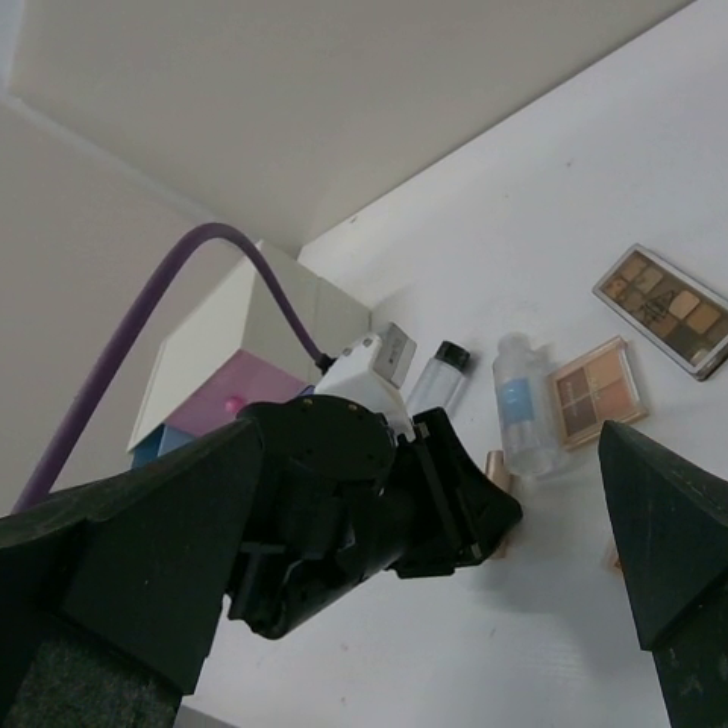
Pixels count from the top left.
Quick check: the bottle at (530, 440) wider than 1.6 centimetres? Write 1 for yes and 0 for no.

1

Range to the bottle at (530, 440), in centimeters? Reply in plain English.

Relative to the camera, the bottle at (530, 440) sits at a depth of 42.4 centimetres.

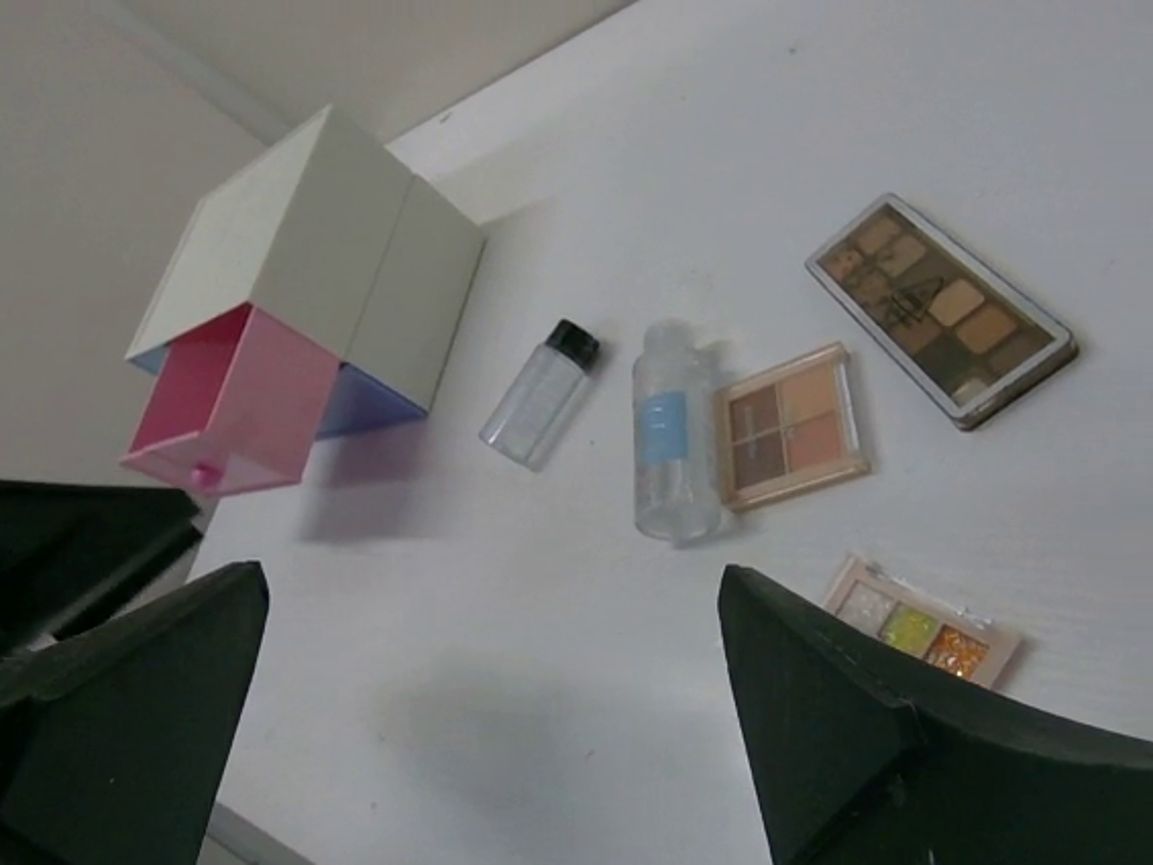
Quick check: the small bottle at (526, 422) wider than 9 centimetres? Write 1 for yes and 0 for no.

0

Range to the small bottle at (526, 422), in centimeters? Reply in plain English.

Relative to the camera, the small bottle at (526, 422) sits at a depth of 48.8 centimetres.

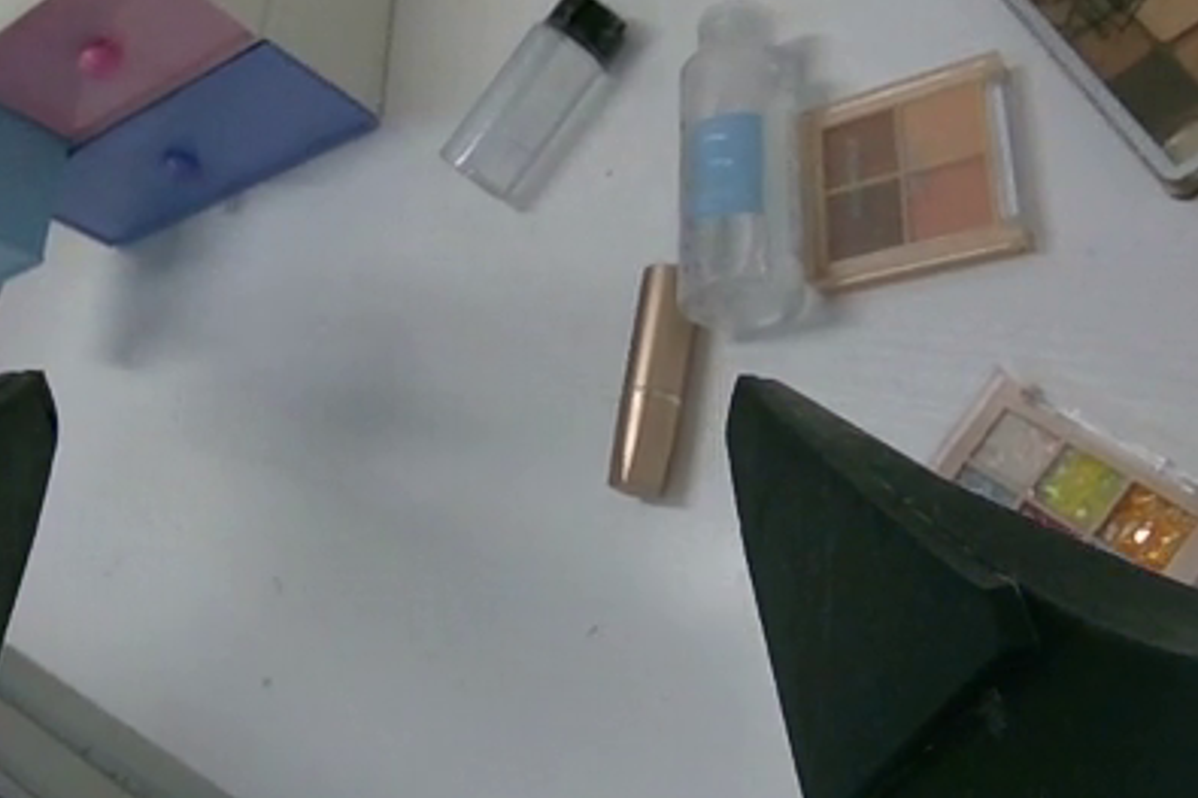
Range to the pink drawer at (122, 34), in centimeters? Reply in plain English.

Relative to the camera, the pink drawer at (122, 34) sits at a depth of 55.7 centimetres.

